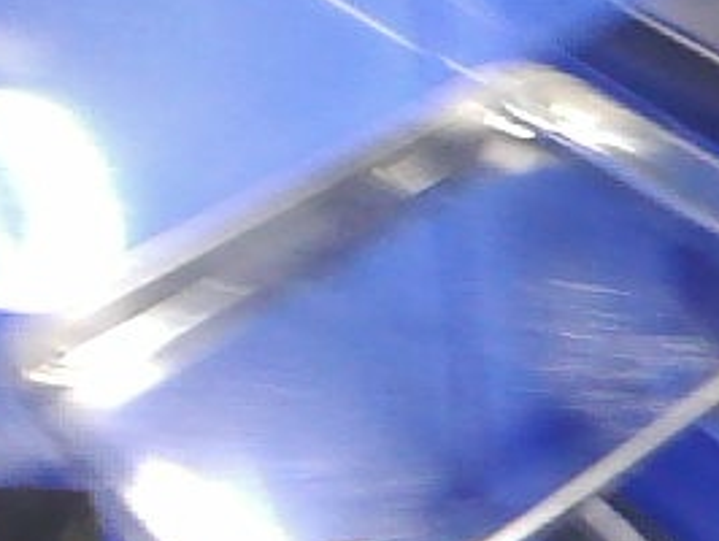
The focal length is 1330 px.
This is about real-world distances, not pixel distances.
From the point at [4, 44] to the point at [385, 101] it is 15.8cm.
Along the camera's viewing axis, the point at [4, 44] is 39.5cm out.
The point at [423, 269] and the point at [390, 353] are 4.0cm apart.
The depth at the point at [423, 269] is 47.6cm.
